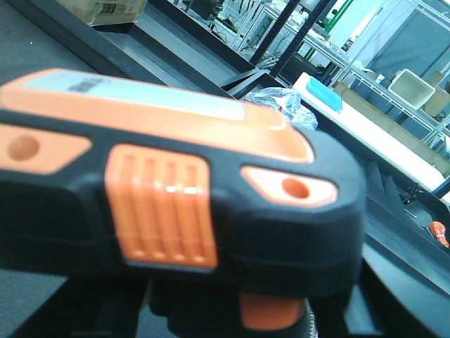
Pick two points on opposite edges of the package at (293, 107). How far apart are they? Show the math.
Actual span ≈ 28.2 cm
Edge pixels: (259, 89), (316, 120)
Span in pixels = √((316 - 259)² + (120 - 89)²) = 65 px
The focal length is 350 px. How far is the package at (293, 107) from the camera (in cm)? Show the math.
Distance = focal length × actual span / span in pixels = 350 × 28.2 / 65 = 151.8 cm
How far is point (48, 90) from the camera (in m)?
0.078
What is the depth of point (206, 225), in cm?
6.2
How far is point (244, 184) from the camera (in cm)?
6.3
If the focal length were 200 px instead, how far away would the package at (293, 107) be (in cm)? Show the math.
Distance = focal length × actual span / span in pixels = 200 × 28.2 / 65 = 86.8 cm
